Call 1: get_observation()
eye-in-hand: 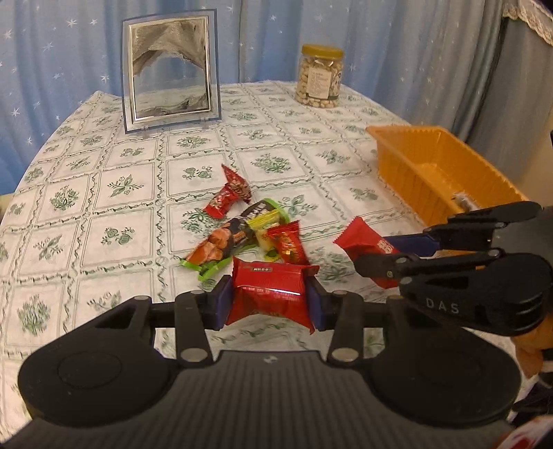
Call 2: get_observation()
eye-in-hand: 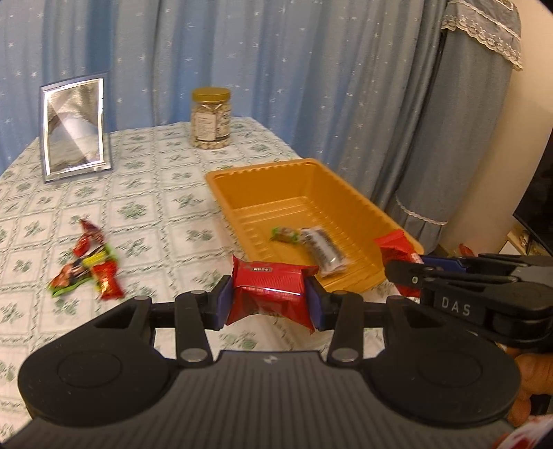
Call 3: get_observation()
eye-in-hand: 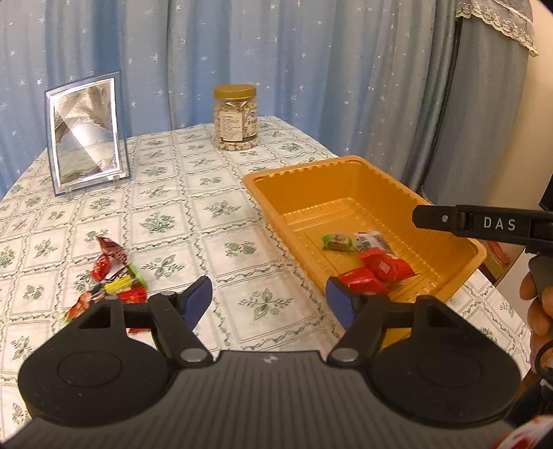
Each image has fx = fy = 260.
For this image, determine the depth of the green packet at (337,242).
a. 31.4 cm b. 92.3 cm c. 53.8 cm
a

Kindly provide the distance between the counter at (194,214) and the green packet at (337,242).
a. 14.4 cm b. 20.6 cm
b

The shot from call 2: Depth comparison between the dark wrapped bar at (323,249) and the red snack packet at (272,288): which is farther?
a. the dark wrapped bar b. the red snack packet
a

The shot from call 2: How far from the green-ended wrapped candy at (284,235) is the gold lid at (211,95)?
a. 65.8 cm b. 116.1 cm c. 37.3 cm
c

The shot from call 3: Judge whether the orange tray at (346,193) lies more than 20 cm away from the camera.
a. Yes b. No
a

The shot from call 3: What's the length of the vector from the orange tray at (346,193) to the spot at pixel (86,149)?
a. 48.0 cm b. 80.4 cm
a

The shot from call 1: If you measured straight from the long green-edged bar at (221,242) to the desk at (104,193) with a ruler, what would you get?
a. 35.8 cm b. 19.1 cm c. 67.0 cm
b

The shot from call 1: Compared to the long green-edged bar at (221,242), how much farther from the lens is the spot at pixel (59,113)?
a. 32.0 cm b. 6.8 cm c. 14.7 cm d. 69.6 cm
a

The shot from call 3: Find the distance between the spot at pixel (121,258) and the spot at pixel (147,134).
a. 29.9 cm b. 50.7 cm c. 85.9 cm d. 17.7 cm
b

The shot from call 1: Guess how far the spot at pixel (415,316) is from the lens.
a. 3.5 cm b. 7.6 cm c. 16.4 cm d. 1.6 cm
b

